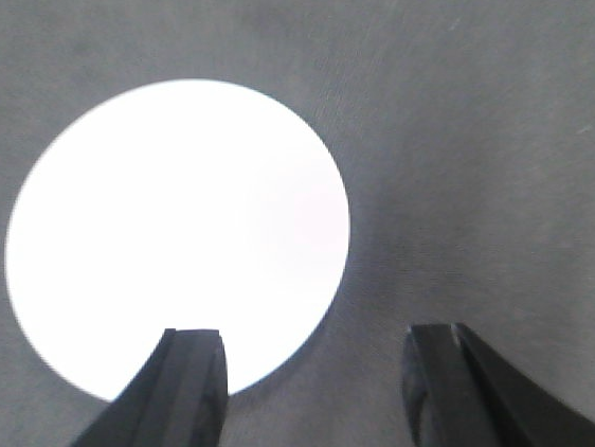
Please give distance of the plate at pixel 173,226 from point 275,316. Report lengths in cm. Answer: 8.2 cm.
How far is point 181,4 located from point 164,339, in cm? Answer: 31.9 cm.
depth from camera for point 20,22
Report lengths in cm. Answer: 36.5 cm.
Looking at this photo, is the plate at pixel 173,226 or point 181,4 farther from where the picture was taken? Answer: Point 181,4.
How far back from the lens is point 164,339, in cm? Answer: 11.0 cm.
